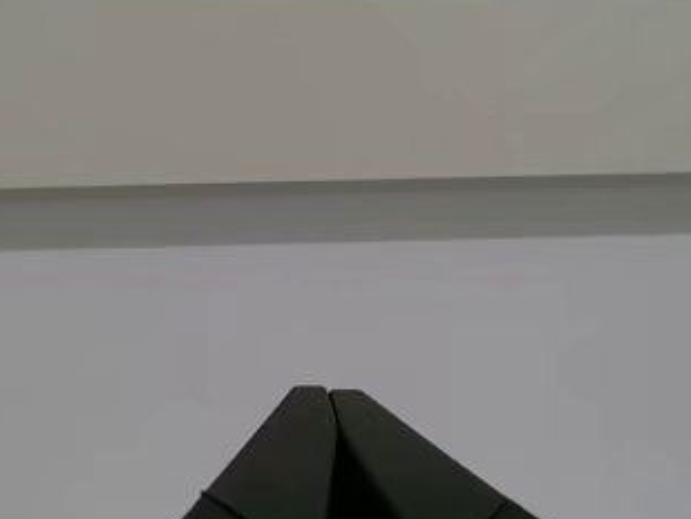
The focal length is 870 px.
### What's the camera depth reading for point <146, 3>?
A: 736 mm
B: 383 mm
B

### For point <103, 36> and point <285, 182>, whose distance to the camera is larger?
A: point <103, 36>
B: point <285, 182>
B

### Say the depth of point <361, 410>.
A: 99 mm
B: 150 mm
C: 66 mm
A

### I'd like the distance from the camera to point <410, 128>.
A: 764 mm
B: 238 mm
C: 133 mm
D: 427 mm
D

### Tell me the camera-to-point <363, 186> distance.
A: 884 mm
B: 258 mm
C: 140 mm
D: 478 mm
D

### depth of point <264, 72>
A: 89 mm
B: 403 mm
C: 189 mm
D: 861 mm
B

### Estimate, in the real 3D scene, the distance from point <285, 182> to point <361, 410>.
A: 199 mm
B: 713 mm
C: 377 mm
C

